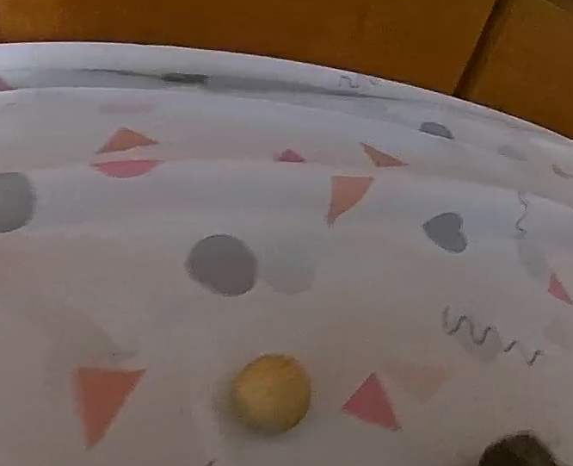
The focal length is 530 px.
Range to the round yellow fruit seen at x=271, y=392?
0.168 m.

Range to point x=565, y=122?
0.497 m.

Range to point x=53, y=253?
0.201 m.

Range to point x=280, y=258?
0.241 m.

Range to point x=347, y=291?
0.241 m.

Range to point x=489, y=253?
0.303 m.

